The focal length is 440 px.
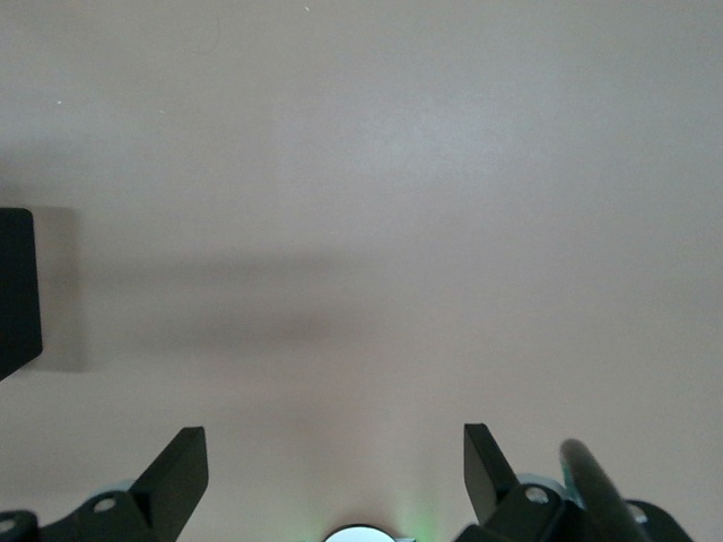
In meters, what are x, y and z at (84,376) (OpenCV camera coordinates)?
(-0.435, 0.161, 0.673)

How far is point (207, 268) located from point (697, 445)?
2.676 ft

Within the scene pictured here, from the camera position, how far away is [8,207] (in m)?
0.618

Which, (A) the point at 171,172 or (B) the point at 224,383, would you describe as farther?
(B) the point at 224,383

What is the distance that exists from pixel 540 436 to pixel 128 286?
676 millimetres

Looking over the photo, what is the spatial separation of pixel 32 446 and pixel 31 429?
3.0cm

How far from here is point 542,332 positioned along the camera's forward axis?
0.657 m

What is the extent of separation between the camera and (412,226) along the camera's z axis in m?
0.627

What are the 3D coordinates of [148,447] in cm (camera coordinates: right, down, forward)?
(-34.7, 28.1, 69.6)

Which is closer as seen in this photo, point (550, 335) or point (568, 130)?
point (568, 130)

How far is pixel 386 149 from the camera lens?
1.989 feet

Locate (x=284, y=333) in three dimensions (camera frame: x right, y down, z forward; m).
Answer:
(-0.121, 0.092, 0.659)

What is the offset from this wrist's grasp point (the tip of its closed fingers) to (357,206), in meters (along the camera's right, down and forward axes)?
(0.001, -0.154, 0.458)

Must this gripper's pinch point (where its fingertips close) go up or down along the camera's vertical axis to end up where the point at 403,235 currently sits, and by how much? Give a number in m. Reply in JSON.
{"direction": "up", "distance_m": 0.113}

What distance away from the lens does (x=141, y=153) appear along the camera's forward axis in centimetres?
60.7

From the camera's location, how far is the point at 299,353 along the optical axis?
2.181ft

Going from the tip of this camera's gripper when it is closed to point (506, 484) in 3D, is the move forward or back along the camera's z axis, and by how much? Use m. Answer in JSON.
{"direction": "back", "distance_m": 0.048}

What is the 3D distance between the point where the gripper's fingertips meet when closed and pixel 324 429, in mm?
561

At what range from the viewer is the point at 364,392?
2.221 ft

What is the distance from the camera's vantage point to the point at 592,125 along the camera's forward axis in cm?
59.9

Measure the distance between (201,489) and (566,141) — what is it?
623 millimetres

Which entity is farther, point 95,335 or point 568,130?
point 95,335

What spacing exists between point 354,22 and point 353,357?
0.470m

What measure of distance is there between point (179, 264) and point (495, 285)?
46.5 centimetres

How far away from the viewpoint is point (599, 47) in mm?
580
